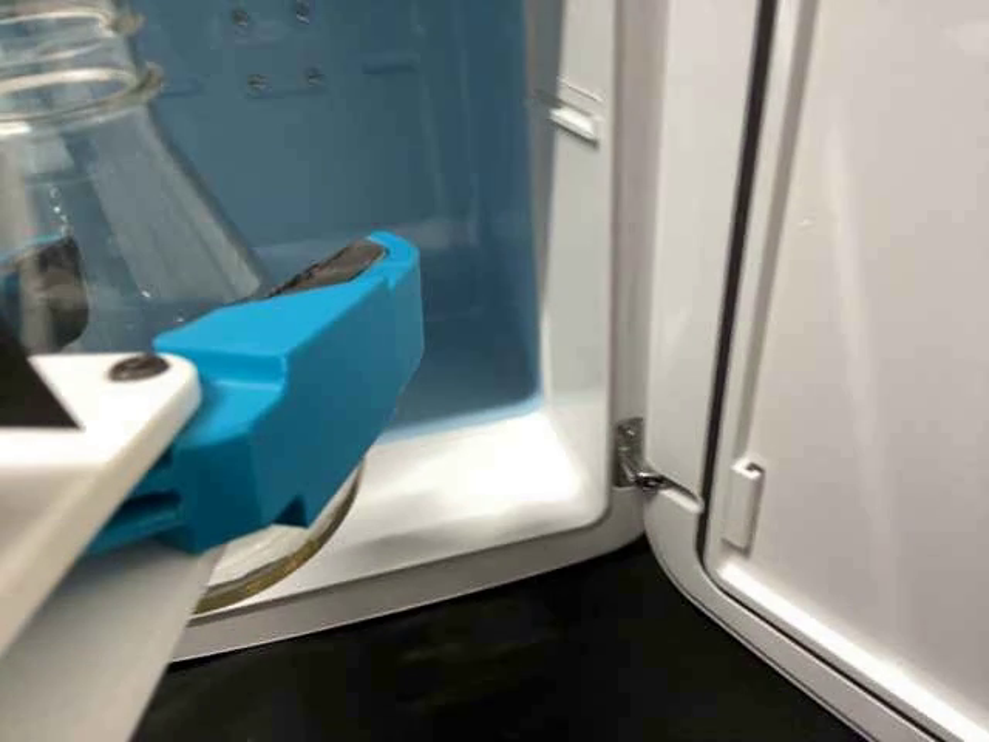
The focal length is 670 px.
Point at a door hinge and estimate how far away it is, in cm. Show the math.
Location: (629, 470)
Opposite edges: (638, 418), (638, 487)
Span in the image = 487 - 418 = 69 px
Physical span ≈ 2.7 cm
Depth = focal length · physical span / span in the image = 670 · 2.7 / 69 = 26.2 cm
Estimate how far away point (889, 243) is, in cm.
16.6
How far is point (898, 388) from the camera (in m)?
0.178
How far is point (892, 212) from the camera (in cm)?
16.3
